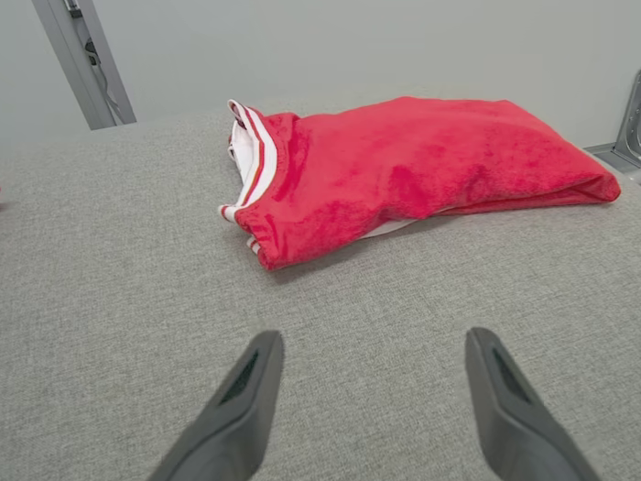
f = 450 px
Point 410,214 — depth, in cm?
25.0 centimeters from the camera.
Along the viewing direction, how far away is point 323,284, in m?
0.231 meters or so.
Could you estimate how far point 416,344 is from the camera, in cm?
Point 416,344 sits about 19.9 centimeters away.
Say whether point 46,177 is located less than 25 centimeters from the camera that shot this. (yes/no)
No.
